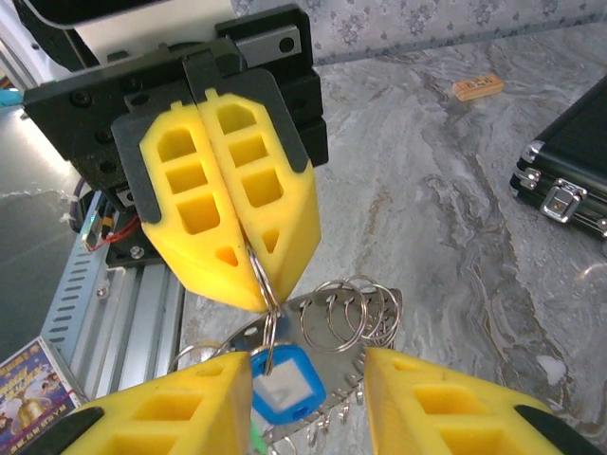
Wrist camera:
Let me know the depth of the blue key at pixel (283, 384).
106 millimeters.
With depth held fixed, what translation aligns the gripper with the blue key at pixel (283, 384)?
Left: 7 millimeters, then down: 14 millimeters.
